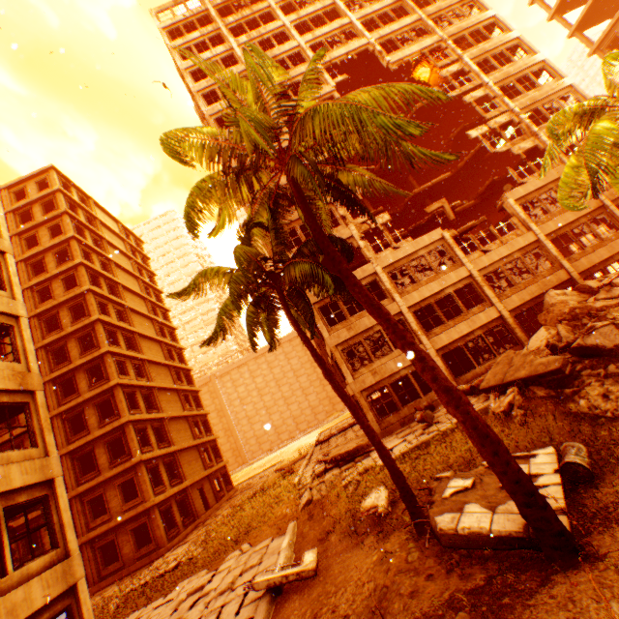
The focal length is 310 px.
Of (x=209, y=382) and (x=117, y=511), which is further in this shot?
(x=209, y=382)

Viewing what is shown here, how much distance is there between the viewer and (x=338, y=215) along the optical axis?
21422 mm

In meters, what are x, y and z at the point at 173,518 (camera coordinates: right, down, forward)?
(-10.22, 15.75, 23.28)

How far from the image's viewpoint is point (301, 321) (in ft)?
32.0

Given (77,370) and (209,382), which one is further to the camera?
(209,382)

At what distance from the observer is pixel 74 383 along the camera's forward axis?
27.4 metres

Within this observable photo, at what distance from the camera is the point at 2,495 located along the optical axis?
327 inches

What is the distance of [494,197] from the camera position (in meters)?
28.4

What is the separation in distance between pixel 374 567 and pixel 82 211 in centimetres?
4041

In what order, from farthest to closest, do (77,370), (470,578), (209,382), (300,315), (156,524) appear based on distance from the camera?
1. (209,382)
2. (77,370)
3. (156,524)
4. (300,315)
5. (470,578)

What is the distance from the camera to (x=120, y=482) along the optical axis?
22.4 meters

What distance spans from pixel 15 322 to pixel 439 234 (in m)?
21.9

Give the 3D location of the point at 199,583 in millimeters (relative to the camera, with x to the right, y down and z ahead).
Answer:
(-4242, 10597, 11961)

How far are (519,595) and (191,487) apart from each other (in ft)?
96.0

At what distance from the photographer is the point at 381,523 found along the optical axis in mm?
9242

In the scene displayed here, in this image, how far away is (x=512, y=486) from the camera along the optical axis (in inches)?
194

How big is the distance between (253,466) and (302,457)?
60.2ft

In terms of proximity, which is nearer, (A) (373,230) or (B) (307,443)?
(A) (373,230)

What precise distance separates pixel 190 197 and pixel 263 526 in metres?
14.7

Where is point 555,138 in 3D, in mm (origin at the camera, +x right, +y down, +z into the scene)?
(7866, -5455, 9891)

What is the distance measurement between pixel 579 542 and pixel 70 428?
30.2 meters

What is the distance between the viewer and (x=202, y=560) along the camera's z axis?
49.9 feet

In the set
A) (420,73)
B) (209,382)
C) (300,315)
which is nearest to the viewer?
(300,315)
